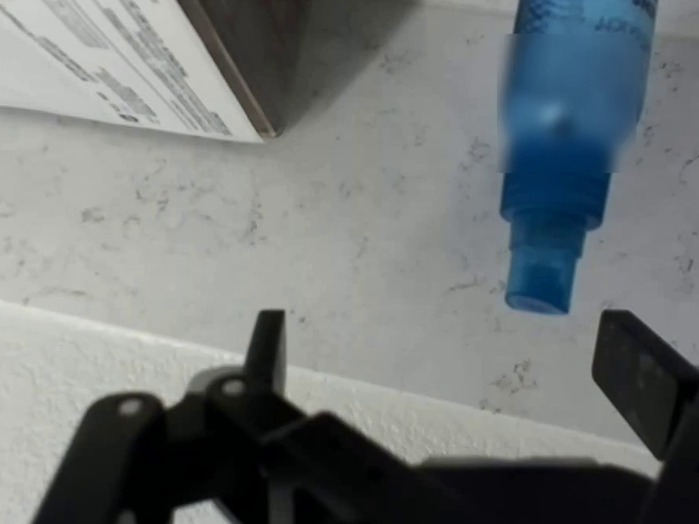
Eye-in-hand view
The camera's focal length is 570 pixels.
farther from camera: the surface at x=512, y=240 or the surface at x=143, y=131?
the surface at x=143, y=131

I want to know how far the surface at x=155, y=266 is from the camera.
22.6 centimeters

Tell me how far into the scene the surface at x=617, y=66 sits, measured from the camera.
13.2 centimeters

